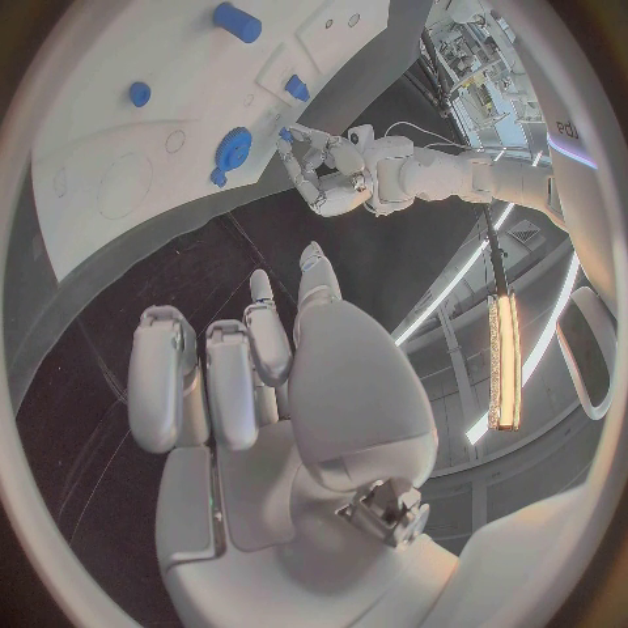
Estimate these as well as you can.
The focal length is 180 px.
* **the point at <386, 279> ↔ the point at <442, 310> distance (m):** 2.30
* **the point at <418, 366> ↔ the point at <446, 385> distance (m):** 0.65
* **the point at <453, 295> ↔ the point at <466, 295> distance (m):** 0.30
